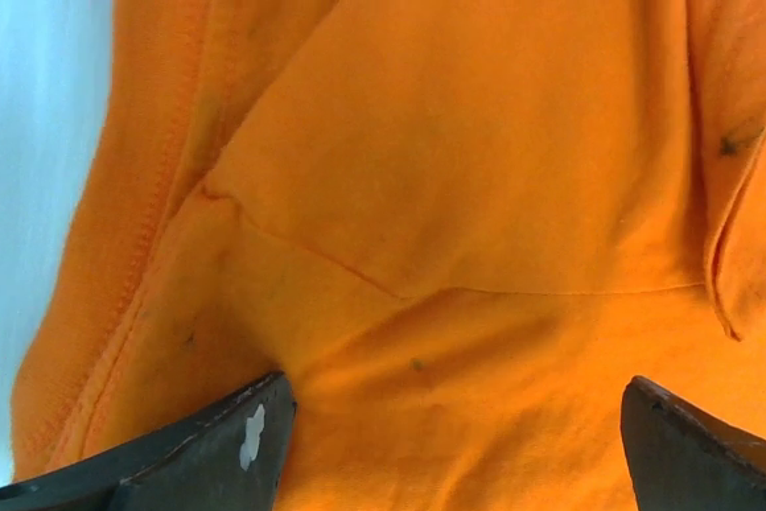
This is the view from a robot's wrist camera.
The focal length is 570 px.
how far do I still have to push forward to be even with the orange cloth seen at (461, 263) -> 1.0 in
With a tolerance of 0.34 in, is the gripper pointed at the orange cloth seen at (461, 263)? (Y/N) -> N
